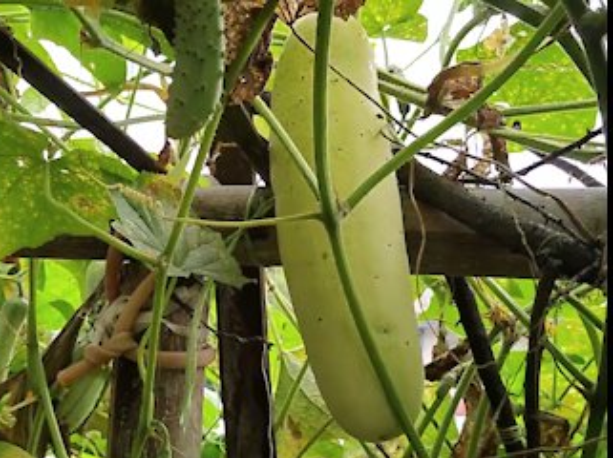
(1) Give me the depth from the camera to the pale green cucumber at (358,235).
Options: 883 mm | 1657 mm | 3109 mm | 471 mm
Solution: 883 mm
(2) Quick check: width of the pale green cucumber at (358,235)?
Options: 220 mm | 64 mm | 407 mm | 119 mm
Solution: 64 mm
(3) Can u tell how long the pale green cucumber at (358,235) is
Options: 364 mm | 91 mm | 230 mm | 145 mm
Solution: 230 mm
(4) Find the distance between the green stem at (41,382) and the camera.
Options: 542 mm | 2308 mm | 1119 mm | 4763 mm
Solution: 1119 mm
